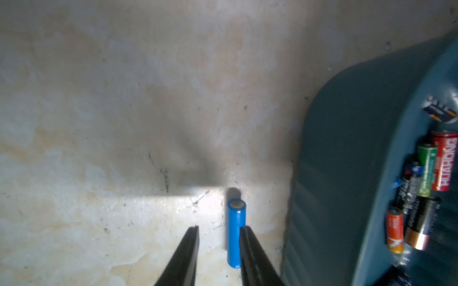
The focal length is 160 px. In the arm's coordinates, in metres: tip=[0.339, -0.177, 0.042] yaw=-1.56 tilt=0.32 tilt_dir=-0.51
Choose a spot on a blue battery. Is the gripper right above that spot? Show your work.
Blue battery: pixel (234, 232)
Where the gripper would land: (218, 206)
Gap right in the picture ≈ 0.010 m
Gap up in the picture ≈ -0.013 m
Picture right, in the arm's axes = (cos(yaw), sin(yaw)) = (cos(-1.56), sin(-1.56)) = (0.011, -1.000)
Picture up, in the arm's axes = (-sin(yaw), cos(yaw)) = (1.000, 0.011)
Move = gap right * picture right + gap up * picture up = 0.010 * (0.011, -1.000) + (-0.013) * (1.000, 0.011) = (-0.013, -0.010) m
Target = tip + move = (0.339, -0.177) + (-0.013, -0.010) = (0.326, -0.187) m
Distance to move = sqrt((-0.013)^2 + (-0.010)^2) = 0.016 m
Lined up (within 0.02 m)? 0.016 < 0.02, so yes
